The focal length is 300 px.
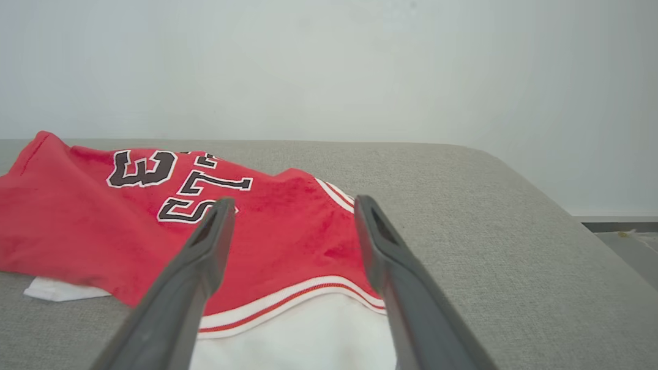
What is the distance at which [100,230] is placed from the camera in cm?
23.8

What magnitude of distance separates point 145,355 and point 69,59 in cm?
71.1

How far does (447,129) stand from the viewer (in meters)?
0.699

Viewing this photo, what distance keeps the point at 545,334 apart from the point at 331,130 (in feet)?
1.694

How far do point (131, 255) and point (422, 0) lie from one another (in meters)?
0.610

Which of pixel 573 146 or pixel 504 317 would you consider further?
pixel 573 146

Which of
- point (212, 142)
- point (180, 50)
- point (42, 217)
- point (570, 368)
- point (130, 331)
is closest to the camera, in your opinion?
point (130, 331)

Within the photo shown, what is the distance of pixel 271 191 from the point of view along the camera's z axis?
276 mm

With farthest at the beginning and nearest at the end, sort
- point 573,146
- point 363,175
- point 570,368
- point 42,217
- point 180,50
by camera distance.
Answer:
point 573,146
point 180,50
point 363,175
point 42,217
point 570,368

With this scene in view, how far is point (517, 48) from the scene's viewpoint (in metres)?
0.621

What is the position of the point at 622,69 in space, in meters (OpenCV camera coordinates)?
(0.643, -0.253, 0.670)

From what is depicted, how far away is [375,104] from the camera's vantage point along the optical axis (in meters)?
0.645

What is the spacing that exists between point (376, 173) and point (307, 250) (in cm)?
18.7

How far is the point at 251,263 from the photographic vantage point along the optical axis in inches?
9.01

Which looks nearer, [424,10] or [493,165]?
[493,165]

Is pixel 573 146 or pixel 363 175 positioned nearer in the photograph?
pixel 363 175

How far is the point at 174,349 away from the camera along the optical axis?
6.2 centimetres

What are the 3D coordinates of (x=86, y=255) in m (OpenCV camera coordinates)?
(-0.191, 0.057, 0.220)

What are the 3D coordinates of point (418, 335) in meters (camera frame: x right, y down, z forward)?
(0.018, 0.031, 0.064)

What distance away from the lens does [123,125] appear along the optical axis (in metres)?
0.600

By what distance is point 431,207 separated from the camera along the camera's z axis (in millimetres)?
343

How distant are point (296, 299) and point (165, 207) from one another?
0.146 metres

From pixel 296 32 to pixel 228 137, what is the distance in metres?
0.261
